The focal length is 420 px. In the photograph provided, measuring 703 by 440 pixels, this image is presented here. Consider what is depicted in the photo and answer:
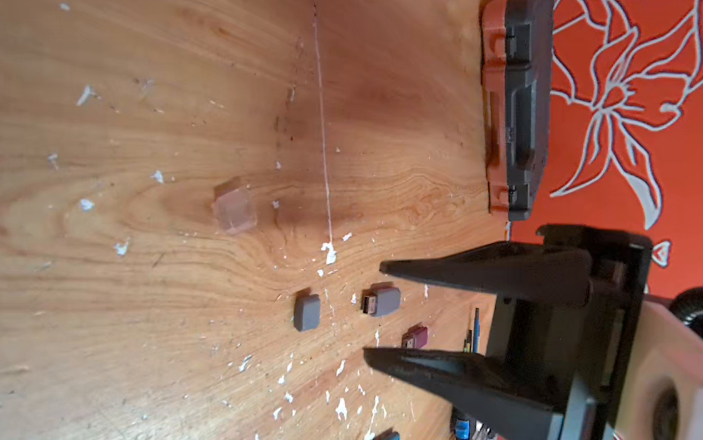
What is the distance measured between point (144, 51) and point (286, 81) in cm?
7.3

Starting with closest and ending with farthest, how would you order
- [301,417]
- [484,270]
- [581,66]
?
[484,270] → [301,417] → [581,66]

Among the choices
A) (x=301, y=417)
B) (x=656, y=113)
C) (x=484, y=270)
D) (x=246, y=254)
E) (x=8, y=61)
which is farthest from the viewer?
(x=656, y=113)

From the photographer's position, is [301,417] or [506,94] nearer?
[301,417]

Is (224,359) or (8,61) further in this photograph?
(224,359)

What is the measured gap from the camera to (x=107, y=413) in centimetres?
14.9

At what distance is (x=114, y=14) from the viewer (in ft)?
0.488

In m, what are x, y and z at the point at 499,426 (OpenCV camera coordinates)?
(0.067, 0.087, 0.176)

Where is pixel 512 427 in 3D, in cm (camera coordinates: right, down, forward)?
(7.2, 8.7, 17.4)

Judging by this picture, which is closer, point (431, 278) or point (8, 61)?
point (8, 61)

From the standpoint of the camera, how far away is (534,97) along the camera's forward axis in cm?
52.6

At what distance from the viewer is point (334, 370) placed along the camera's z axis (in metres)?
0.269

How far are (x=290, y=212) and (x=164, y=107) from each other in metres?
0.079

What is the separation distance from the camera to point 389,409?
0.347m

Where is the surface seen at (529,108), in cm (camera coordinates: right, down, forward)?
(22.6, -12.9, 52.4)

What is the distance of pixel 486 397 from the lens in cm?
17.8

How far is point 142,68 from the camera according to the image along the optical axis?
157 mm

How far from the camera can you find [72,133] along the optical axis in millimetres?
139

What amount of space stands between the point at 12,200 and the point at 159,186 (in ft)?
0.144

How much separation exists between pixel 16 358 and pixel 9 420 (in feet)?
0.055

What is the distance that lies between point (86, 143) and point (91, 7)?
3.8cm

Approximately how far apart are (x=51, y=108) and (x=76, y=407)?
0.285ft

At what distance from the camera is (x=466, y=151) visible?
0.482 meters
